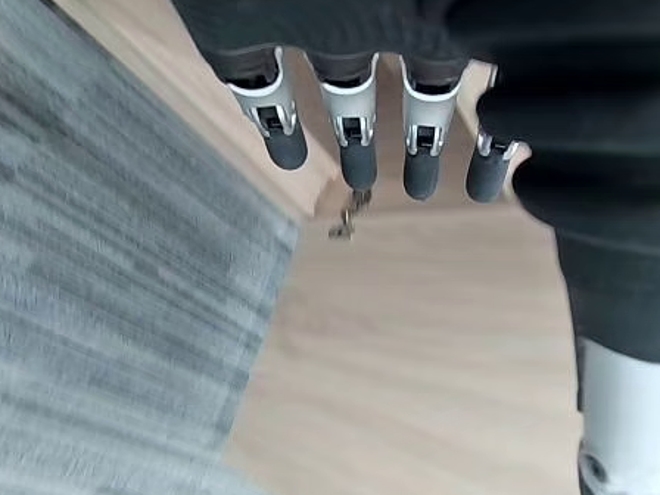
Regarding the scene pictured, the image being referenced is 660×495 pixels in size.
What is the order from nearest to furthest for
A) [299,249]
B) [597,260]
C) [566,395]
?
1. [597,260]
2. [566,395]
3. [299,249]

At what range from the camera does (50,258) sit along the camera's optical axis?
621mm

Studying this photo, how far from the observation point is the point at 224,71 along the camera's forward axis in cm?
12.8

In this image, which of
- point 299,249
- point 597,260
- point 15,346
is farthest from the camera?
point 299,249

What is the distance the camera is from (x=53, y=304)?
2.035ft

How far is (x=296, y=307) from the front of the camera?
0.730m

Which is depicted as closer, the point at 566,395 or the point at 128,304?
the point at 566,395

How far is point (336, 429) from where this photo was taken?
57.4 cm

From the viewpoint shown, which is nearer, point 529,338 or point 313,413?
point 529,338

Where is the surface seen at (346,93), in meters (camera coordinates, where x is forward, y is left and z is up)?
(0.156, -0.006, 0.049)

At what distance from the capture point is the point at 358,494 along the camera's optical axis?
51.1 cm

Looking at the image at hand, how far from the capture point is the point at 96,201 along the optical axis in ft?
2.154

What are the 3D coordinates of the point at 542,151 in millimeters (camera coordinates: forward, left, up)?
(66, -31, 14)

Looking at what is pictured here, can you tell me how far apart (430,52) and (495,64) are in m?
0.015

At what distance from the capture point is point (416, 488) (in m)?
0.465

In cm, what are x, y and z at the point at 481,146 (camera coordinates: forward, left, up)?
(14.9, -4.9, 3.3)

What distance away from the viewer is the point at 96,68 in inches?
26.05

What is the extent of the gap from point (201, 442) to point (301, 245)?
356 mm

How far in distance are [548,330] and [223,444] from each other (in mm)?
569

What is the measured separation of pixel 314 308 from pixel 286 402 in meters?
0.144

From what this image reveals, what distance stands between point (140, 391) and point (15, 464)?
6.20 inches

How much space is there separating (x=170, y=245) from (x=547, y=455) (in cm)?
57.4

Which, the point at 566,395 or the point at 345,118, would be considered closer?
the point at 345,118
